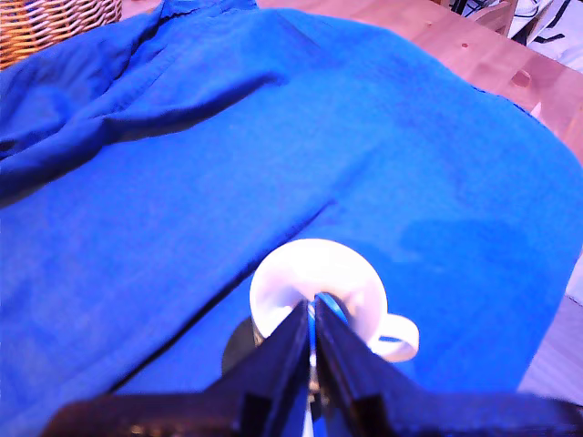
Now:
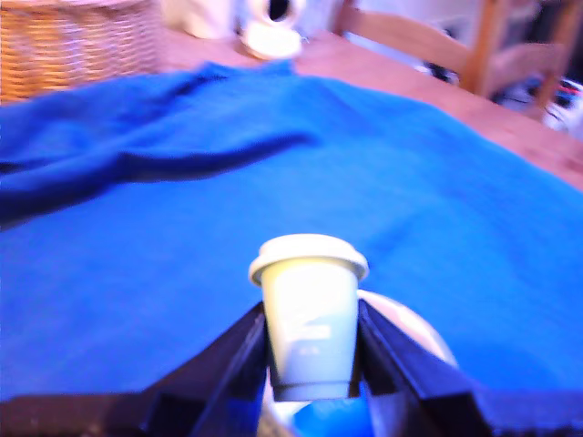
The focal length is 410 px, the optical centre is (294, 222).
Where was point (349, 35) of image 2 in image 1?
out of view
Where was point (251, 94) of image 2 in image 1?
[214, 36]
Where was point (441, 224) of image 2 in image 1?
[393, 155]
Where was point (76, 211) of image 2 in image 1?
[75, 176]
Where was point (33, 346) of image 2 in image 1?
[72, 296]
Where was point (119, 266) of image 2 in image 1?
[124, 223]
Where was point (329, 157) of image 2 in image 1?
[294, 95]
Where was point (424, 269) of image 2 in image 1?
[377, 199]
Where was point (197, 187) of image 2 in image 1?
[176, 140]
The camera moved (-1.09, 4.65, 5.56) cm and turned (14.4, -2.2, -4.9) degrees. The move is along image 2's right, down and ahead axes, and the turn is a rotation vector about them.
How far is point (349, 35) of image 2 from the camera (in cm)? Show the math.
Match in image 1: out of view, so can't triangulate
Depth ≈ 87.3 cm
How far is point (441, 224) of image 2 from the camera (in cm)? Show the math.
Match in image 1: (393, 155)
Lens distortion: small
With the camera's turn undone = (393, 155) rotated by (-14.4, 2.2, 4.9) degrees = (410, 268)
Shift in y = 268 − 224 = 44 px
Pixels from centre = 268 − 222 = 46 px
Depth = (focal length × move down − pixels from centre × move ahead) ÷ shift = (410 × 4.65 − 46 × 5.56) ÷ 44 = (1906.5 − 255.76) ÷ 44 = 1650.74 ÷ 44 = 37.5 cm
